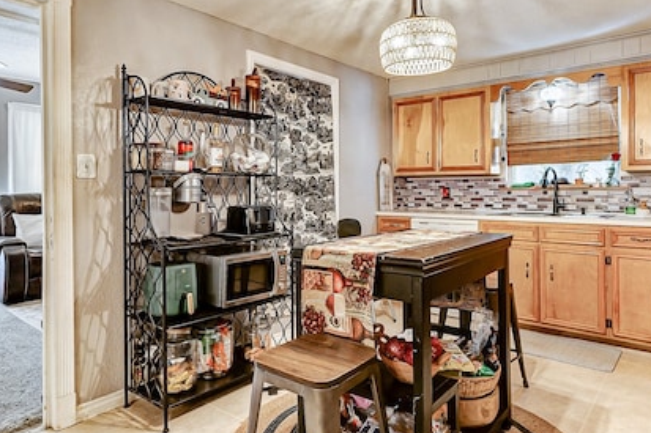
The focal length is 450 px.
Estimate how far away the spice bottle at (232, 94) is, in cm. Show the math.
Edges: (232, 78), (237, 110)
Actual size ≈ 21.7 cm
Apparent size = √((237 - 232)² + (110 - 78)²) = 32 px
Depth = focal length · actual size / apparent size = 450 · 21.7 / 32 = 305.2 cm
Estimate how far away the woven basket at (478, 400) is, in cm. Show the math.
Edges: (478, 376), (478, 428)
Actual size ≈ 23.5 cm
Apparent size = 428 - 376 = 52 px
Depth = focal length · actual size / apparent size = 450 · 23.5 / 52 = 203.4 cm
